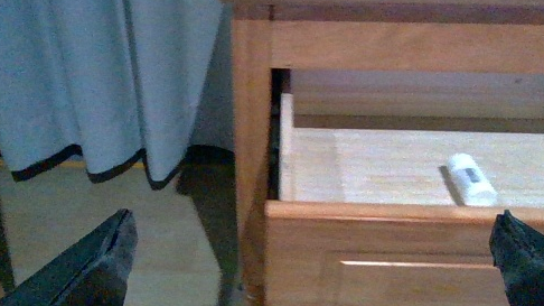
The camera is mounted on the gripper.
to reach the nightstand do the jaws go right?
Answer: No.
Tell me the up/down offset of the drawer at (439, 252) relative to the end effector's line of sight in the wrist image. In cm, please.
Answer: The drawer is 15.2 cm down.
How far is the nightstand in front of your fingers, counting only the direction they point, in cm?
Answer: Close to 29.1 cm.
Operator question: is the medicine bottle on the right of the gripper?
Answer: Yes.
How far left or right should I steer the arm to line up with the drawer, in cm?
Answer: 10.6 cm right, roughly.
